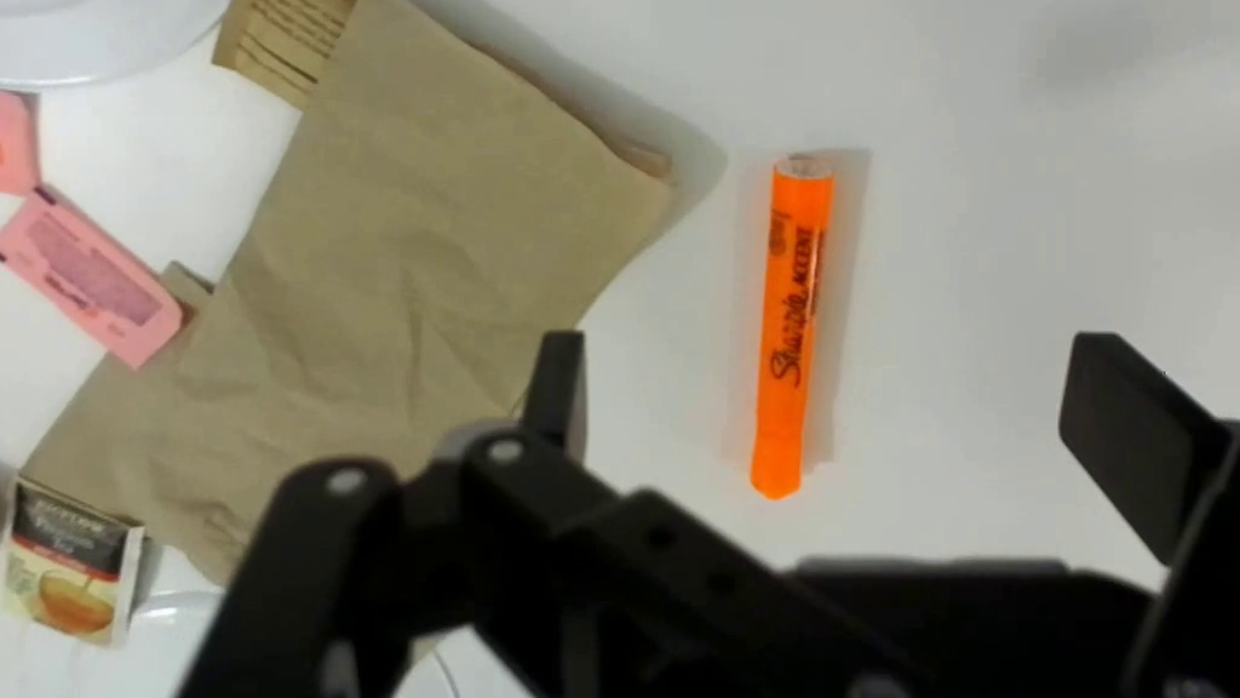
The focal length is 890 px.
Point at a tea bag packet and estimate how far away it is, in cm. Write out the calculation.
Location: (75, 564)
Opposite edges: (9, 542), (136, 592)
Apparent span = √((136 − 9)² + (592 − 542)²) = 136 px
Physical span ≈ 5.1 cm
Distance from the camera = focal length × physical span ÷ apparent span = 890 × 5.1 ÷ 136 = 33.4 cm
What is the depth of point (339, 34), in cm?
25.2
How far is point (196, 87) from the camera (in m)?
0.266
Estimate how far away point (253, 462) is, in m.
0.319
